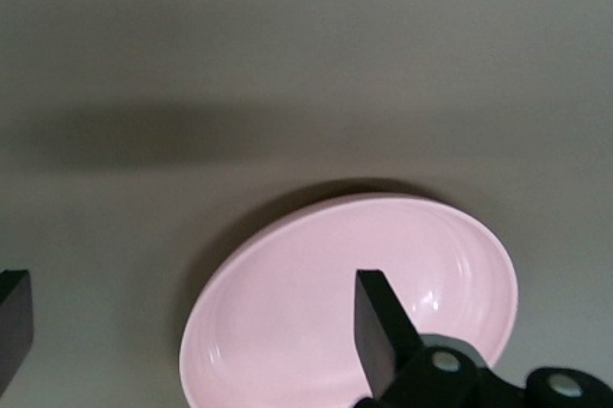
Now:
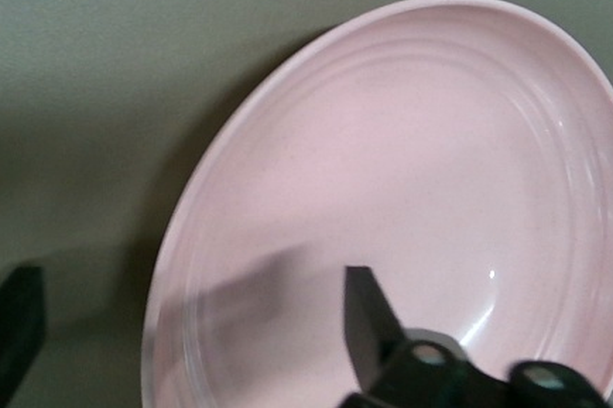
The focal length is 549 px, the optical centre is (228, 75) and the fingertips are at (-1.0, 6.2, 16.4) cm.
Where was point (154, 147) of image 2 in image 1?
[219, 222]
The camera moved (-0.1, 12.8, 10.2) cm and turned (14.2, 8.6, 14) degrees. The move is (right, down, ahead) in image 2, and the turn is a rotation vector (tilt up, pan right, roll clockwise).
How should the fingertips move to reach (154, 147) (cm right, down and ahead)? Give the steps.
Match in image 1: (219, 222)
Lens distortion: small
Without the rotation = (219, 222) rotated by (-14.2, -8.6, -14) degrees = (189, 391)
Shift in y = 391 - 147 = 244 px
Pixels from centre = 391 - 75 = 316 px
Depth = (focal length * move down - pixels from centre * move ahead) / shift = (549 * 12.8 - 316 * 10.2) / 244 = (7027.2 - 3223.2) / 244 = 3804 / 244 = 15.6 cm
Right of the camera = (x - centre x) * depth / focal length = (154 - 228) * 15.6 / 549 = -2.1 cm
Down from the camera = (y - centre y) * depth / focal length = (147 - 75) * 15.6 / 549 = 2.0 cm
Offset = (right, down, depth) - fingertips = (-2.1, 2.0, 15.6) - (-1.0, 6.2, 16.4) = (-1.1, -4.2, -0.8) cm
Would the fingertips close on that exact spot? no
